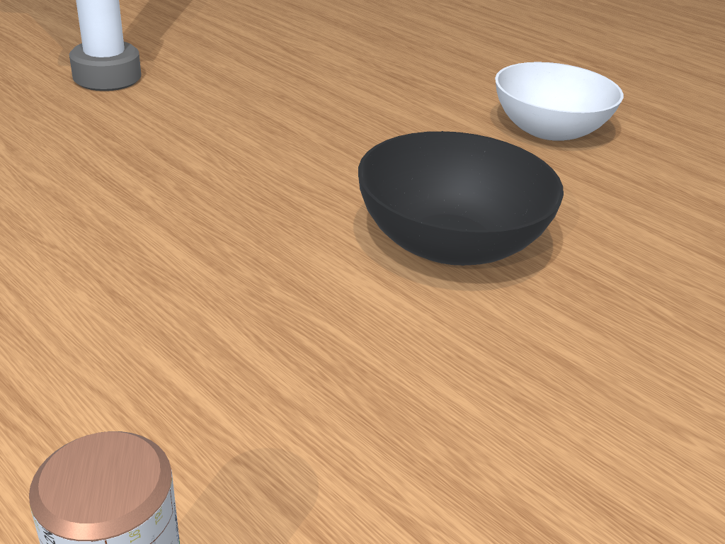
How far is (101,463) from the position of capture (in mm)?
316

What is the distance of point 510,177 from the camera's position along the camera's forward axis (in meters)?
0.736

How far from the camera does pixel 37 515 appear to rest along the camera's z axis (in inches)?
11.78

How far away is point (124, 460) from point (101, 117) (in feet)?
2.043

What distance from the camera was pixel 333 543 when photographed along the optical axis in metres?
0.450

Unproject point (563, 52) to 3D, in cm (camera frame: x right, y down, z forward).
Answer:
(27.7, -30.1, 111.4)

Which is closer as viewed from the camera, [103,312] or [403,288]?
[103,312]

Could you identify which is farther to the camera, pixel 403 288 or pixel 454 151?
pixel 454 151

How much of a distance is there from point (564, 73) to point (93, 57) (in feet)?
1.760

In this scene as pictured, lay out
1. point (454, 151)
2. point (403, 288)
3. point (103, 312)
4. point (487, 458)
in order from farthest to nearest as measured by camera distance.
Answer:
point (454, 151) → point (403, 288) → point (103, 312) → point (487, 458)

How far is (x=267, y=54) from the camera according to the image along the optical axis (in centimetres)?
104.0

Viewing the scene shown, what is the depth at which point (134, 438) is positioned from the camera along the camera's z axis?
32.8 centimetres

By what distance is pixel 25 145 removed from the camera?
803 millimetres

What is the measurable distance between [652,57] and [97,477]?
102.7 cm

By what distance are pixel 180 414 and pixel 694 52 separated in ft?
3.108

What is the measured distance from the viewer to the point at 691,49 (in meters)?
1.159

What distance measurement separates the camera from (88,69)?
0.901 meters

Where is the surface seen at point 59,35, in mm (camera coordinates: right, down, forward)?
(-392, -306, 1050)

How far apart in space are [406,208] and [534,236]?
0.137 metres

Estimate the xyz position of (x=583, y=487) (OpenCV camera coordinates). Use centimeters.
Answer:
(13.4, 13.1, 49.3)

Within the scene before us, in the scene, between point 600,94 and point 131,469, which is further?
point 600,94

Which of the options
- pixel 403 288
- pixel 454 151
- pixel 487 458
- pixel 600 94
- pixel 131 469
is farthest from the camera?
pixel 600 94

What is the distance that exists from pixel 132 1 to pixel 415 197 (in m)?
0.665
